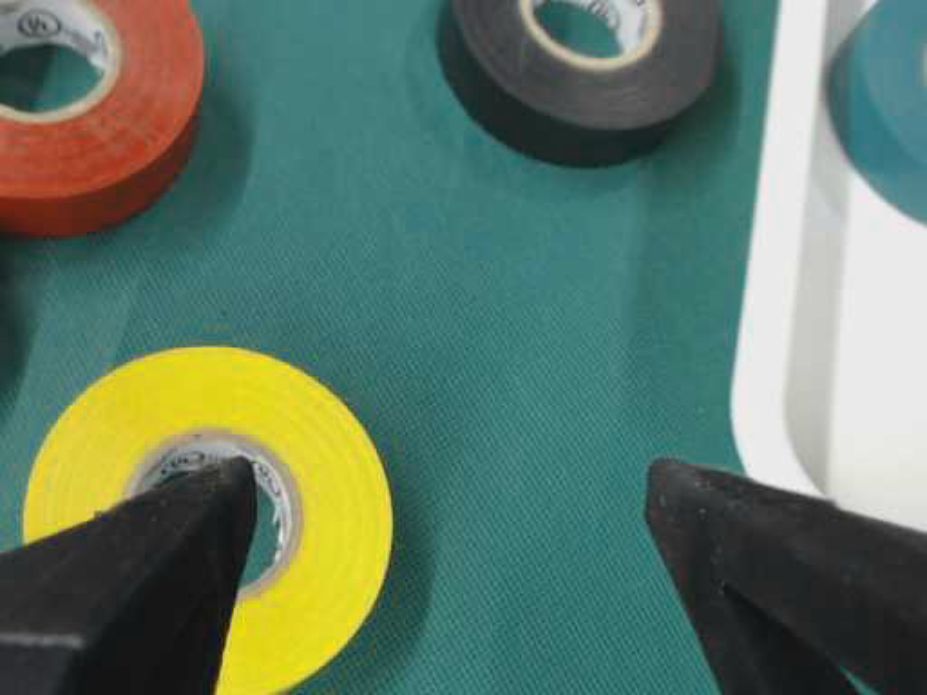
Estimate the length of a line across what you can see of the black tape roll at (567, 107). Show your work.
Physical size ≈ 6.4 cm
Opposite edges: (451, 83), (710, 83)
Size in pixels = 710 - 451 = 259 px
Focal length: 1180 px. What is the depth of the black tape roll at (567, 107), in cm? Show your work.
Depth = focal length * physical size / size in pixels = 1180 * 6.4 / 259 = 29.2 cm
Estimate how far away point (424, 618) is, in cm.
25.9
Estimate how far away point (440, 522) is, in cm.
26.6
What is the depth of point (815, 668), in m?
0.128
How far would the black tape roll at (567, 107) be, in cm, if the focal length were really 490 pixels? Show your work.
Depth = focal length * physical size / size in pixels = 490 * 6.4 / 259 = 12.1 cm
